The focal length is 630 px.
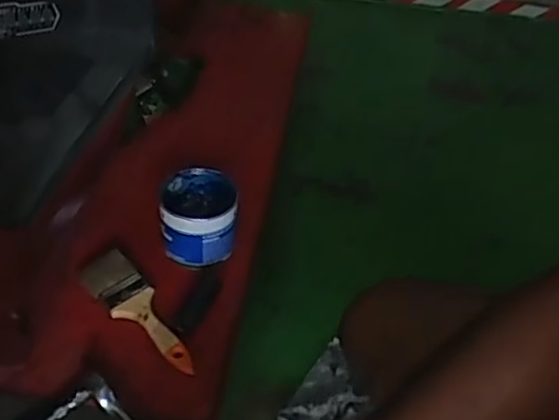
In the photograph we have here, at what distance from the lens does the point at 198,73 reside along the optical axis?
114.5cm

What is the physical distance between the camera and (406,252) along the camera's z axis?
1708 mm

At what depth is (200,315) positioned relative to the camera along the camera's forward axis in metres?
0.758

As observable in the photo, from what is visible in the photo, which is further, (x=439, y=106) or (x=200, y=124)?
(x=439, y=106)

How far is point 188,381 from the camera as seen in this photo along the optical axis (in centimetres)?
69.8

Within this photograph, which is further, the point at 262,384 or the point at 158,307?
the point at 262,384

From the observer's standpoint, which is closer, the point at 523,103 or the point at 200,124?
the point at 200,124

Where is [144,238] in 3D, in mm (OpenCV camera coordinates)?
(-194, 41, 902)

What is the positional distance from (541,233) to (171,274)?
4.387ft

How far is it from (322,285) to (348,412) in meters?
0.584

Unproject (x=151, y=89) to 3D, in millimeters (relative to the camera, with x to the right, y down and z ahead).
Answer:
(-202, -191, 994)

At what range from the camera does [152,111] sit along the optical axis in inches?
39.29

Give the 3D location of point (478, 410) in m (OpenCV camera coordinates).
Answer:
(0.132, 0.133, 0.422)

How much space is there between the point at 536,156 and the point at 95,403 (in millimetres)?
1443

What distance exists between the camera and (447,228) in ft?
5.789

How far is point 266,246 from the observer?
124.0 centimetres

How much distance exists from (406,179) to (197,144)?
730mm

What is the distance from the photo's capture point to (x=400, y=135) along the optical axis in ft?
5.269

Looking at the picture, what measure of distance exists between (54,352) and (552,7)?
154.2 centimetres

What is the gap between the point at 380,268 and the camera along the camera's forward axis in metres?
1.632

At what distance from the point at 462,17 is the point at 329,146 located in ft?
1.871

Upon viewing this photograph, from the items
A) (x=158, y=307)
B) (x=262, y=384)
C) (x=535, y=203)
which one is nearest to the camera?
(x=158, y=307)

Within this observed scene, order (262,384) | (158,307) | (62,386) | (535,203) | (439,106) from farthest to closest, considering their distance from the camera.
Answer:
(535,203), (439,106), (262,384), (158,307), (62,386)
